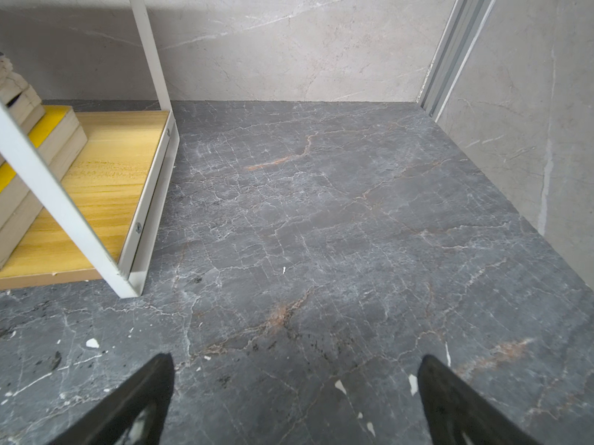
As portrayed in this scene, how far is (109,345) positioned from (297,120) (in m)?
0.323

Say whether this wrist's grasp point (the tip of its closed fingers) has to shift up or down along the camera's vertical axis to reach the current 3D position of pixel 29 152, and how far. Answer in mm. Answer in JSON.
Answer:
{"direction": "up", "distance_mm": 76}

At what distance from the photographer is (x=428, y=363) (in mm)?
87

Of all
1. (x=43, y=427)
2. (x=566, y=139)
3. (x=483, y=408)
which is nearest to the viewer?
(x=483, y=408)

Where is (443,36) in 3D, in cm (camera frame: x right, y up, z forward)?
(22.7, 27.0, 38.9)

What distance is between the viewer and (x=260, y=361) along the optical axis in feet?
0.531

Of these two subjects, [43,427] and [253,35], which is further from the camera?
[253,35]

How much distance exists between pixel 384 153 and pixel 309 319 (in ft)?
0.768

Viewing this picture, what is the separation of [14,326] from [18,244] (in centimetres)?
5.3

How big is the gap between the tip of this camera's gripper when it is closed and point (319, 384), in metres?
0.077

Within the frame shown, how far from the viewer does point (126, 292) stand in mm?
171

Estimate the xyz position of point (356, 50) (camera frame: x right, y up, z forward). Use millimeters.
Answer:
(92, 251, 390)

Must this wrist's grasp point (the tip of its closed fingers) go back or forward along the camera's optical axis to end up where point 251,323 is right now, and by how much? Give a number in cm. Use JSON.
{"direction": "forward", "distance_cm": 8.2}

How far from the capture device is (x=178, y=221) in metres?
0.230

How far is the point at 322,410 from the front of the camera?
0.147 metres

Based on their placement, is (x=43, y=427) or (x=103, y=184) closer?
(x=43, y=427)

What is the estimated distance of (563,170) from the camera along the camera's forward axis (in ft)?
0.921

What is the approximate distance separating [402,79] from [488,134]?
16.1 centimetres

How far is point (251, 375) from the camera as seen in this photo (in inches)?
6.15

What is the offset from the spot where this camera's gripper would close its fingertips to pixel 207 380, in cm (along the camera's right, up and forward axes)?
(-5.3, -4.0, 5.9)

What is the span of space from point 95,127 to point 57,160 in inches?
2.85

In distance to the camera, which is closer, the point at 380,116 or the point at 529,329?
the point at 529,329

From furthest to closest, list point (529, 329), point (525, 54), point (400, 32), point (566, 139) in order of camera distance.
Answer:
point (400, 32) → point (525, 54) → point (566, 139) → point (529, 329)

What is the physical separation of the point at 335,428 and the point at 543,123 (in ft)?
1.252

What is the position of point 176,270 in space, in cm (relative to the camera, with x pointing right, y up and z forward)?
(-9.5, -3.6, 19.8)

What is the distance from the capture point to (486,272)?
218 millimetres

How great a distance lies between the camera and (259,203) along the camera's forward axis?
253mm
